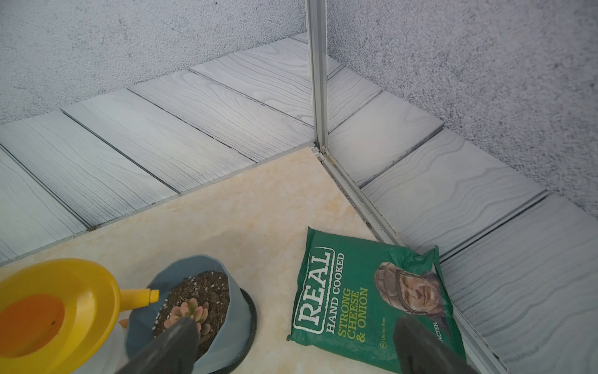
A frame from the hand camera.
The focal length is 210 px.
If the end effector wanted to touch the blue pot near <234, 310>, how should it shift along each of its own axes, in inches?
left by 3.1 inches, down by 5.5 inches, forward by 4.3 inches
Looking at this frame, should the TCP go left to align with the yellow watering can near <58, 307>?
yes
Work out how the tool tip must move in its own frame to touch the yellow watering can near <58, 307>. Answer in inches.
left by 7.9 inches, down by 2.5 inches, forward by 2.1 inches
